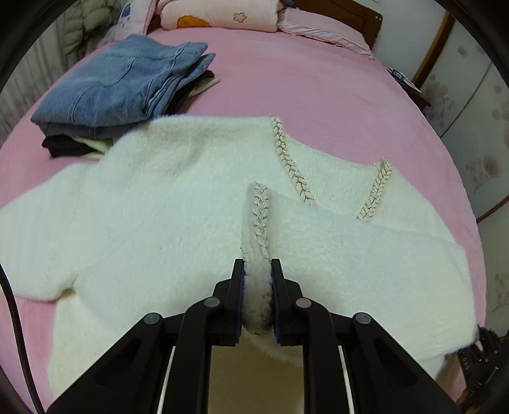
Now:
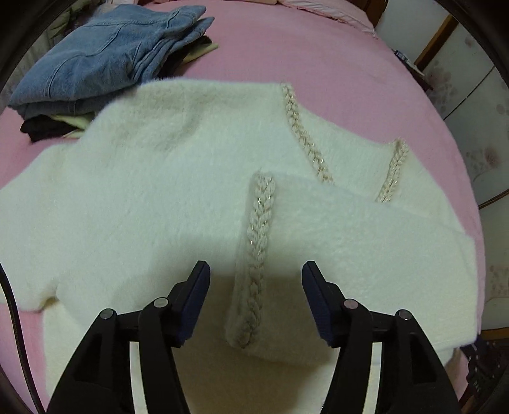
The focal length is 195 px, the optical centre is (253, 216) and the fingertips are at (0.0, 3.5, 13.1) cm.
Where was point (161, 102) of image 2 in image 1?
[170, 136]
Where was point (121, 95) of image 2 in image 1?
[136, 127]
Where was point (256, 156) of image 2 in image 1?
[247, 181]
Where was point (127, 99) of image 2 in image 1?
[141, 132]
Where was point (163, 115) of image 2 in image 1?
[172, 146]
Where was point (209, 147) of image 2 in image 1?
[209, 174]
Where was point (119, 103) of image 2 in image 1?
[135, 134]
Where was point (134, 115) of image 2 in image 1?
[148, 146]
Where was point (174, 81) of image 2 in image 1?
[180, 118]
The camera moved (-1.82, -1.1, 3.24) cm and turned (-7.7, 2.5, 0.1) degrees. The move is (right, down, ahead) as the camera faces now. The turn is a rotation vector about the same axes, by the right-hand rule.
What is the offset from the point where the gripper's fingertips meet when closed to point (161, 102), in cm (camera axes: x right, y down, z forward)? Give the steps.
Same point in image 1: (170, 136)
Lens distortion: too large to triangulate
Depth: about 15.1 cm
Right of the camera: about -8.9 cm
Down from the camera: about -11.0 cm
From the fingertips = (right, down, depth) - fingertips = (-8.9, -11.0, 15.1) - (0.0, 3.5, 13.1) = (-8.9, -14.5, 2.0) cm
Between the fingers? no
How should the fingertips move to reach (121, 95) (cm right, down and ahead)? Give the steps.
Same point in image 1: (136, 127)
Lens distortion: too large to triangulate
Depth: about 13.6 cm
Right of the camera: about -13.5 cm
Down from the camera: about -12.3 cm
From the fingertips = (right, down, depth) - fingertips = (-13.5, -12.3, 13.6) - (0.0, 3.5, 13.1) = (-13.5, -15.8, 0.5) cm
Between the fingers? no
